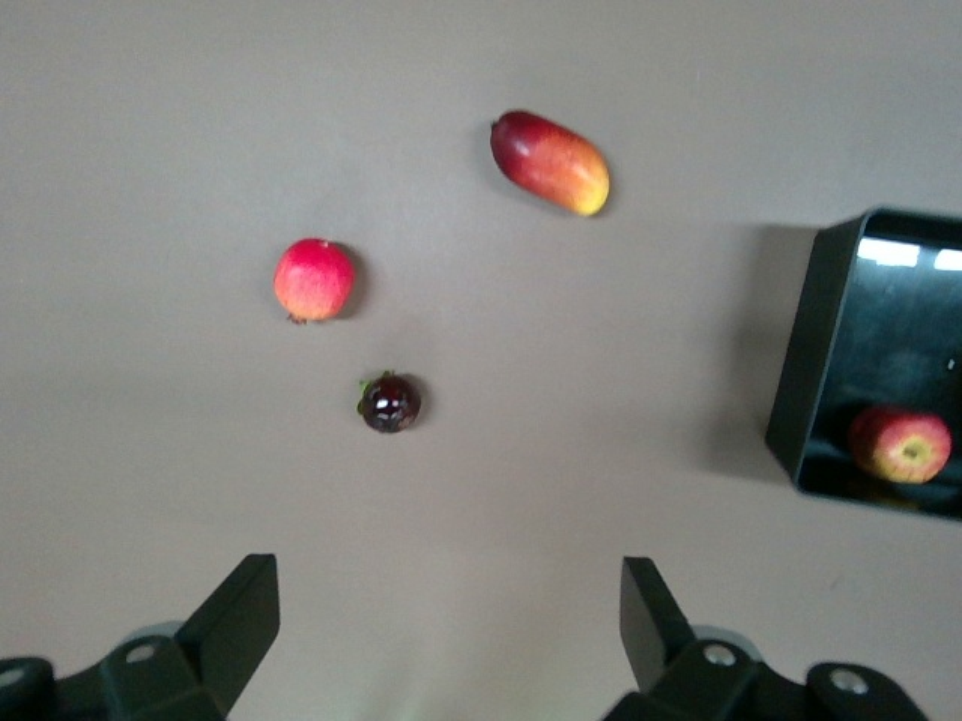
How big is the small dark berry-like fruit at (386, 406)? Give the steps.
Real span ~ 5.7 cm
Edges: (376, 428), (401, 377)
Apparent span = sqrt((401 - 376)**2 + (428 - 377)**2) = 57 px
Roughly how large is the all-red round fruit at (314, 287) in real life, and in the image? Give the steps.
Real span ~ 7.7 cm
Edges: (314, 239), (314, 320)
Apparent span = 320 - 239 = 81 px
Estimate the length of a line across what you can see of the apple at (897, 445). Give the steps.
Real span ~ 6.6 cm
Edges: (891, 481), (905, 409)
Apparent span = sqrt((905 - 891)**2 + (481 - 409)**2) = 73 px
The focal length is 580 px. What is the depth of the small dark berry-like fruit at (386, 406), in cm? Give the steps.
Depth = focal length * real span / apparent span = 580 * 5.7 / 57 = 58.0 cm
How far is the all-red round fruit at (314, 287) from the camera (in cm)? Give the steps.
Depth = focal length * real span / apparent span = 580 * 7.7 / 81 = 55.1 cm
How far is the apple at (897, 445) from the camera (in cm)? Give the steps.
Depth = focal length * real span / apparent span = 580 * 6.6 / 73 = 52.4 cm
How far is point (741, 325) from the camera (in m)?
0.569
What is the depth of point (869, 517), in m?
0.587
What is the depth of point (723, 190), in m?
0.548
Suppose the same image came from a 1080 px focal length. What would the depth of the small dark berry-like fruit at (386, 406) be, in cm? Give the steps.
Depth = focal length * real span / apparent span = 1080 * 5.7 / 57 = 108.0 cm
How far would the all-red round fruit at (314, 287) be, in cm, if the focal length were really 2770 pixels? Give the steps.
Depth = focal length * real span / apparent span = 2770 * 7.7 / 81 = 263.3 cm
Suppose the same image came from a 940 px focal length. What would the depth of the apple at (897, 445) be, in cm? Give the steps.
Depth = focal length * real span / apparent span = 940 * 6.6 / 73 = 85.0 cm
